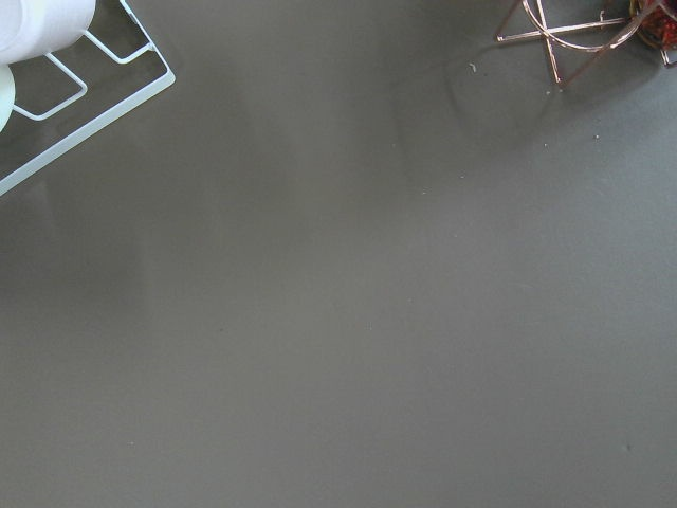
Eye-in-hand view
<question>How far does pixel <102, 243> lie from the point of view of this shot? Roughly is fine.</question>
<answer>It's 360 mm away.</answer>
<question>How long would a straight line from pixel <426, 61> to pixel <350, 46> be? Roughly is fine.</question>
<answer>The distance is about 60 mm.</answer>
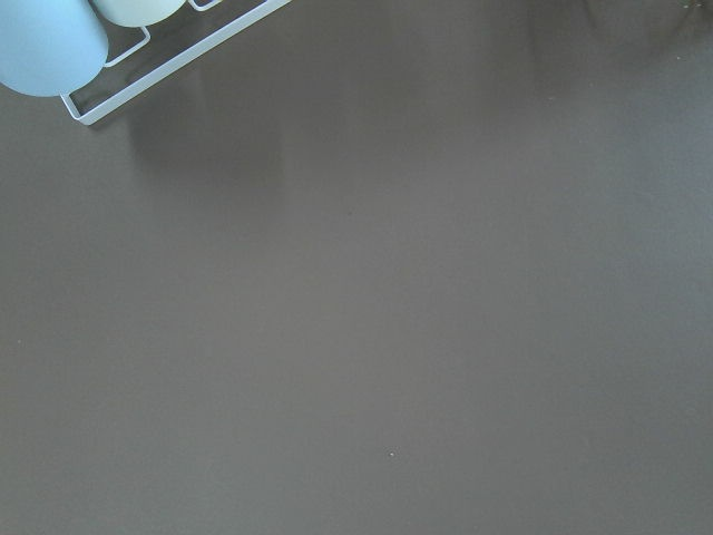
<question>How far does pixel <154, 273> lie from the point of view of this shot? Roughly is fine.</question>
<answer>It's 411 mm away.</answer>
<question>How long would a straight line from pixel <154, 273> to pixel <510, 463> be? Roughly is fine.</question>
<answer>The distance is about 310 mm.</answer>
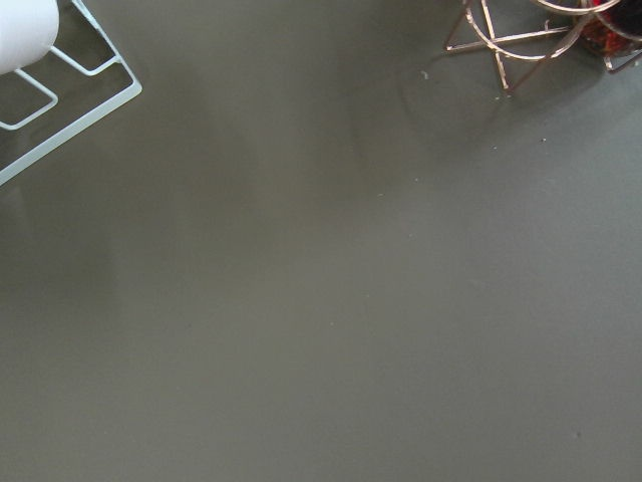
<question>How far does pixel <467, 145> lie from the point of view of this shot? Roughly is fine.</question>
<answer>It's 372 mm away.</answer>
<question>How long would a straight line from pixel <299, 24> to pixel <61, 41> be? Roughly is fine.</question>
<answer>The distance is about 190 mm.</answer>
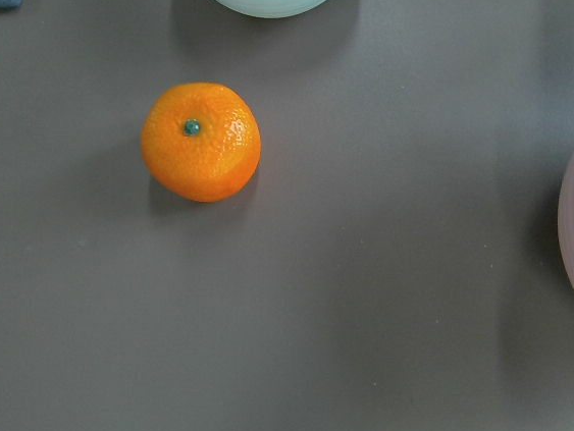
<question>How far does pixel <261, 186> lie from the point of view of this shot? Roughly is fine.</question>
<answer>It's 316 mm away.</answer>
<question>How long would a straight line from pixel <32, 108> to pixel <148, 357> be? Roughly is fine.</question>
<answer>The distance is about 195 mm.</answer>
